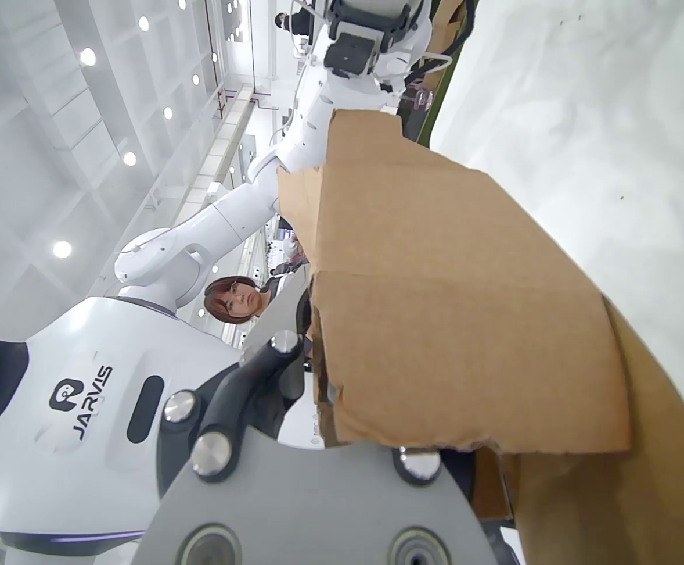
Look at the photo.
How far from the camera would you say the spot at pixel (43, 89) is (centimeters)?
Answer: I'd estimate 291.8 centimeters.
Determine the distance from the spot at pixel (432, 378) to the carton @ (446, 293). (in centimeters)
Answer: 2.2 centimeters or so.
I want to know how far the spot at pixel (547, 46) is from the spot at pixel (43, 89). (in centimeters)
Answer: 538.9 centimeters
Tell me how far it is between the spot at pixel (329, 223) and the spot at pixel (155, 41). (in centimeters)
Answer: ~693.2 centimeters
dist the spot at pixel (191, 401) to the spot at pixel (132, 201) (centimeters)?
Answer: About 604.1 centimeters, straight-line.
Work out whether the spot at pixel (132, 201) or the spot at pixel (329, 223) is the more distant one.
Answer: The spot at pixel (132, 201) lies farther out.
